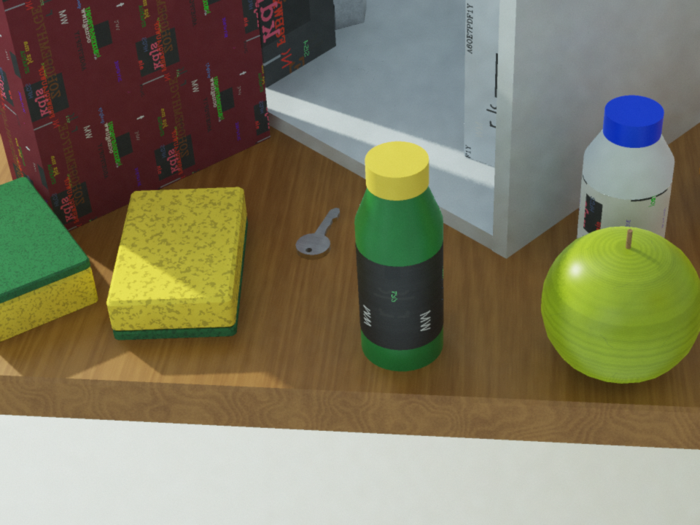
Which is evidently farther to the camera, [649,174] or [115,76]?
[115,76]

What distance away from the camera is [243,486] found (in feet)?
5.440

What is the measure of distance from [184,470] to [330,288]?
1.034 metres

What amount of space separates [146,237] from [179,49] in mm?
118

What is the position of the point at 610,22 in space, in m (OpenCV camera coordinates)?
(0.141, -0.130, 0.686)

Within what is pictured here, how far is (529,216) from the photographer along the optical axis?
2.350 ft

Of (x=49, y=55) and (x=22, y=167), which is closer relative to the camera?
(x=49, y=55)

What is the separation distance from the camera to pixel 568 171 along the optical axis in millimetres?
725

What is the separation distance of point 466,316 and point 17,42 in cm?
28.0

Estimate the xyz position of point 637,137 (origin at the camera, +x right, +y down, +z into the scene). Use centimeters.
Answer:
(14.6, -6.4, 64.6)

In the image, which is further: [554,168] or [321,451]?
[321,451]

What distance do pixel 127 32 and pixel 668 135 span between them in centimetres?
33.7

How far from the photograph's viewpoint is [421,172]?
58.7cm

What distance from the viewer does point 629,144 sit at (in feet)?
2.132

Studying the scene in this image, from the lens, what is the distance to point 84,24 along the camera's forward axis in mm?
695

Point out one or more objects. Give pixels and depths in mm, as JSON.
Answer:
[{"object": "bottle", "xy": [399, 259], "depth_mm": 605}]

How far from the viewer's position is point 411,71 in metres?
0.862

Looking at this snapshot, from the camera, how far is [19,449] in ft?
5.670
